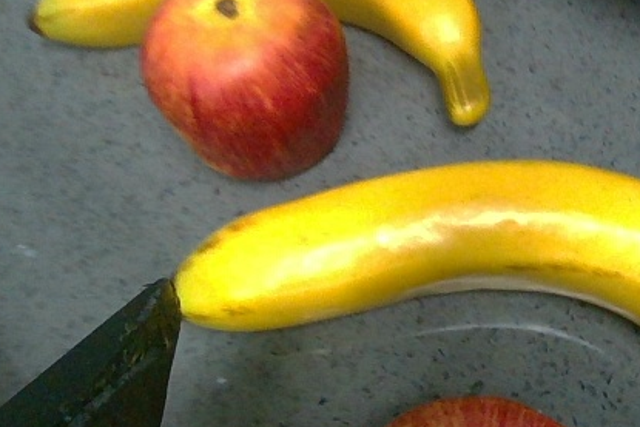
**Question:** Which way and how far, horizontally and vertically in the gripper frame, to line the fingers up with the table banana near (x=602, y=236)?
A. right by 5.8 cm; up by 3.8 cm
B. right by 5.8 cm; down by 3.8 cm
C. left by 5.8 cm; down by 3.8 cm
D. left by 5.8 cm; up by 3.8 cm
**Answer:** B

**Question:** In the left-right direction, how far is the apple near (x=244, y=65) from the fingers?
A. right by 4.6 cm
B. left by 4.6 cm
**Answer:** B

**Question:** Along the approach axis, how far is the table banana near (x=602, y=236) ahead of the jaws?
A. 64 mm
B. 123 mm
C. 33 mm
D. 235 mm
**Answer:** A

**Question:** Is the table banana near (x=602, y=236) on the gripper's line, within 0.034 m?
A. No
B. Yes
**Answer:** A

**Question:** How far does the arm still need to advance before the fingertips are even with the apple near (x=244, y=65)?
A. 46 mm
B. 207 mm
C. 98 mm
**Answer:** C

